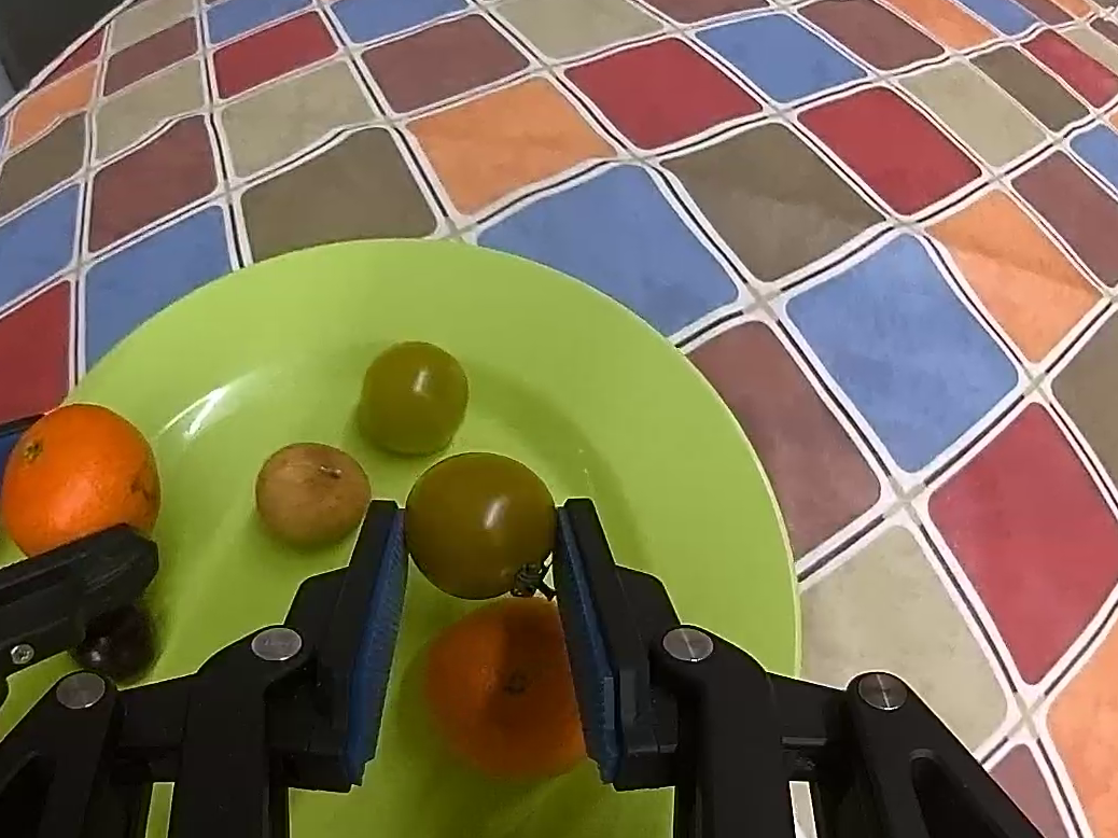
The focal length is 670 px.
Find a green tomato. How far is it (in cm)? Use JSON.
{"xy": [480, 540], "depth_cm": 11.3}
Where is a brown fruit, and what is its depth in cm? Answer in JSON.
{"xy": [313, 492], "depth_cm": 15.2}
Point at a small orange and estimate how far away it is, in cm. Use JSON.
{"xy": [507, 686], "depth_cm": 11.2}
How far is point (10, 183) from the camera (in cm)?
31.0
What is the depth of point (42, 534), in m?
0.115
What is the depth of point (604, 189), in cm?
23.4
